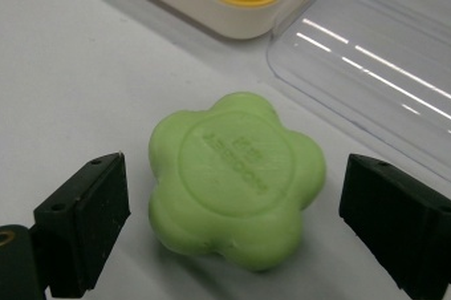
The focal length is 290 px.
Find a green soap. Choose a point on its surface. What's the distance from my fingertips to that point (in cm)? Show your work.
Where the fingertips would meet: at (231, 175), depth ≈ 11.2 cm
Green soap: at (238, 167), depth ≈ 9.3 cm
Ahead = object depth - fingertip depth = 9.3 - 11.2 = -1.9 cm
Right of the fingertips ≈ 0.1 cm
Down from the fingertips ≈ -0.4 cm
Straight-line distance = sqrt(ahead^2 + right^2 + down^2) = sqrt((-1.9)^2 + 0.1^2 + (-0.4)^2) = 1.9 cm
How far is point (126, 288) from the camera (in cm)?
10.9
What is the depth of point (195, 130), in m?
0.099
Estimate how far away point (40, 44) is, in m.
0.161
